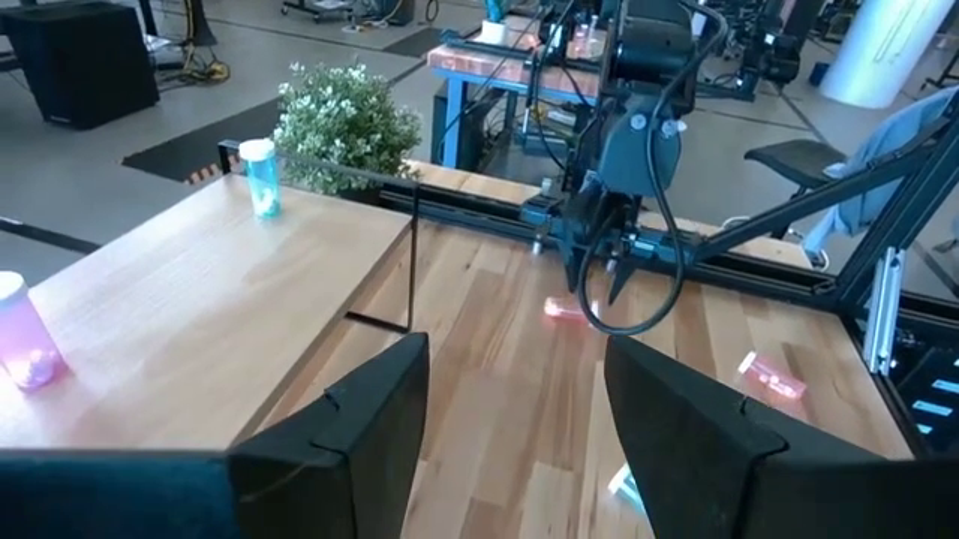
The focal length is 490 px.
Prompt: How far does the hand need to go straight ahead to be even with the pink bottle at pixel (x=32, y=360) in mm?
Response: 128 millimetres

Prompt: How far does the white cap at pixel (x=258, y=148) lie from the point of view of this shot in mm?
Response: 393 millimetres

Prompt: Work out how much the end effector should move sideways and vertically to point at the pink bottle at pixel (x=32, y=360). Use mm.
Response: Left by 251 millimetres, down by 75 millimetres

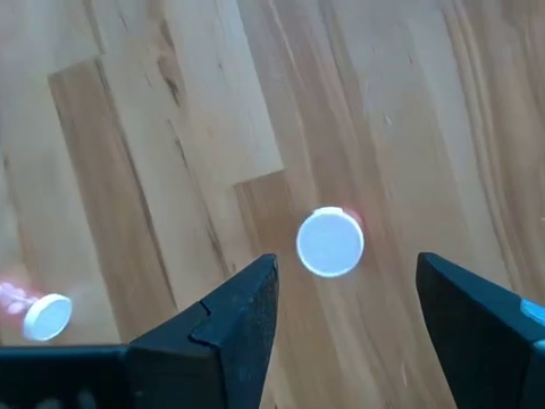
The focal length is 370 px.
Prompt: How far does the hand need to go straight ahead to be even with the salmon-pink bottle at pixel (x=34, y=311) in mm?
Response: 87 millimetres

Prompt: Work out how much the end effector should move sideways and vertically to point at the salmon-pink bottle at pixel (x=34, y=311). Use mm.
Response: Left by 182 millimetres, down by 82 millimetres

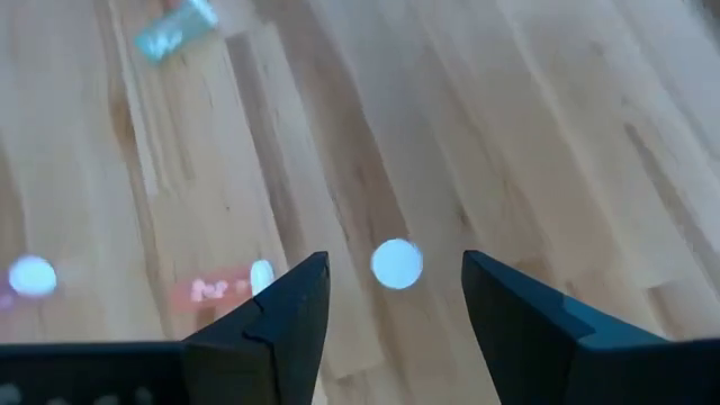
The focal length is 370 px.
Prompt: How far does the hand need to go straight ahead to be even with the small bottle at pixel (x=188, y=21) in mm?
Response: 233 millimetres

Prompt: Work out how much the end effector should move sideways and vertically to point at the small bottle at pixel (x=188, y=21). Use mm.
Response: Left by 158 millimetres, up by 90 millimetres

